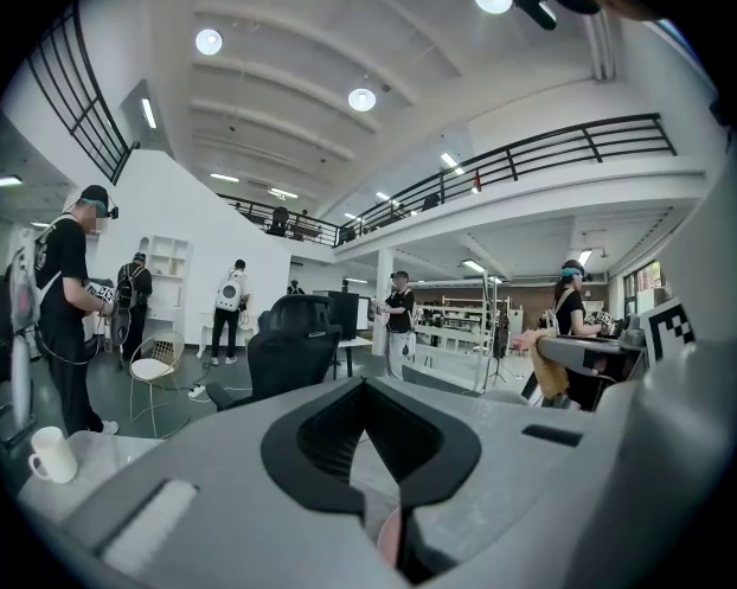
Operator: Need depth of the surface at 429,183 from the camera.
Robot: 10.6 ft
Operator: So how far away from us is the surface at 269,303 in this picture?
Robot: 10.0 ft
Operator: distance from camera to the surface at 372,244?
Robot: 13.5 ft
Operator: Which is the more faraway one, the surface at 380,366 or the surface at 236,312?
Robot: The surface at 380,366
Operator: Report the point-to-point distance between the surface at 236,312 and the surface at 429,183.
Robot: 14.3 ft
Operator: Which is more close to camera, the surface at 502,249 or the surface at 224,206?
Robot: The surface at 224,206
Operator: How far is the surface at 380,366 from the surface at 502,249?
Robot: 12.1 ft
